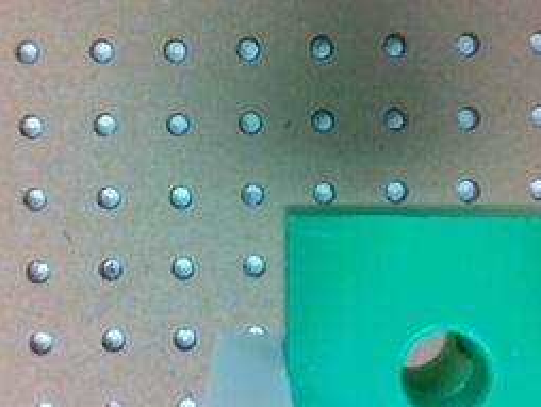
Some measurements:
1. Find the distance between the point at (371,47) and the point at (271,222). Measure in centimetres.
6.8
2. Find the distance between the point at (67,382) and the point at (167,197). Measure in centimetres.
7.3
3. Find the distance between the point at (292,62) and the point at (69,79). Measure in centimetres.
7.6
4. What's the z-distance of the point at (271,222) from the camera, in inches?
8.9
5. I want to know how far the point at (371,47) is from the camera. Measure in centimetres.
22.0
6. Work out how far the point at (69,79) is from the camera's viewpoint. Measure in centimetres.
22.0
